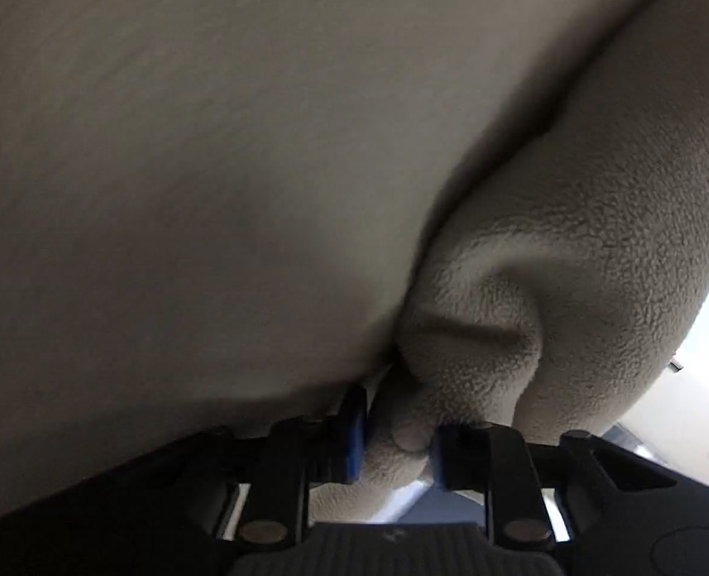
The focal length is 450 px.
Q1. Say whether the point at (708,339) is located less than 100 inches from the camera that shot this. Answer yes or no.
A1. yes

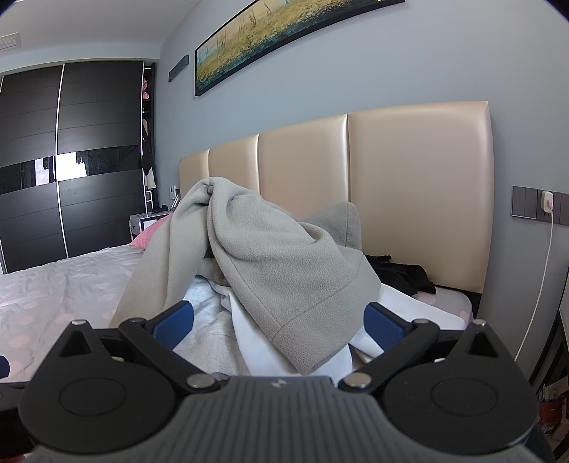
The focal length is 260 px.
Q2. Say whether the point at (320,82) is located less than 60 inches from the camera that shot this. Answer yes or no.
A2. yes

